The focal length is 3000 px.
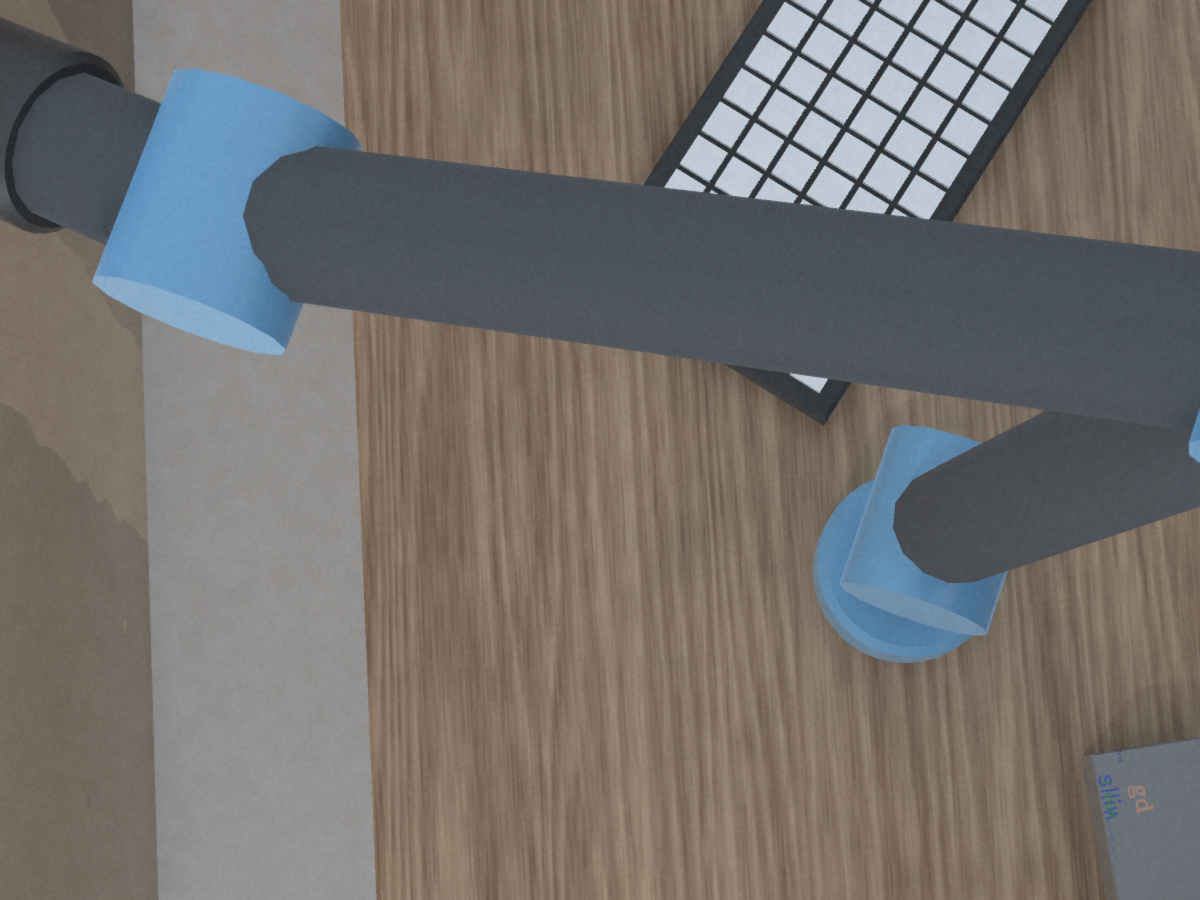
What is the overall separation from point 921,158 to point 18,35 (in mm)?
543

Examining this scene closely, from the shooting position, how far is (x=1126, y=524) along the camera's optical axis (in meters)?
0.977

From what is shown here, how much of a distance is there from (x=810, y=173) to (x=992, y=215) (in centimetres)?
8.9

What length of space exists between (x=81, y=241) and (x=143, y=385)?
0.282 meters

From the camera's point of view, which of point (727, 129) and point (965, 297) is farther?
point (727, 129)

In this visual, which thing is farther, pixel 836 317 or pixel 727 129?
pixel 727 129

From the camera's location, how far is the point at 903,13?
1.400m

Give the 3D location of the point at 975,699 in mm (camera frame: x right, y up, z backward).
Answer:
(171, -113, -1364)

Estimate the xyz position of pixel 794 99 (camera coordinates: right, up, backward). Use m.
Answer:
(0.090, 0.163, -1.396)

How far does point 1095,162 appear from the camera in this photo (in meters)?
1.406

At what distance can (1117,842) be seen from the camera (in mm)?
1325

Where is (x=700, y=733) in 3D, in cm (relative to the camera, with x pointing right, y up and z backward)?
(4.6, -12.8, -136.0)

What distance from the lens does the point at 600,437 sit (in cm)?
138.2

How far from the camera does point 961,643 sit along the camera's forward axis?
1351mm

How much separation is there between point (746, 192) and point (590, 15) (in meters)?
0.117

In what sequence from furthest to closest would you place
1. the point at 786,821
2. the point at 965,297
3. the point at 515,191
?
the point at 786,821
the point at 515,191
the point at 965,297

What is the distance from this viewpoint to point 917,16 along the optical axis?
4.602 ft

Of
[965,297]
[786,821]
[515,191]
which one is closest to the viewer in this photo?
[965,297]

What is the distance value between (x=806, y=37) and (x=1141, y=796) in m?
0.381

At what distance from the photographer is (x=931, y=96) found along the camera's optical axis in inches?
54.85

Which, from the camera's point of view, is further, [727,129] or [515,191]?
[727,129]

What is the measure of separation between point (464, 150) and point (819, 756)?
32.6 cm

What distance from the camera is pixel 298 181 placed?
0.897 metres
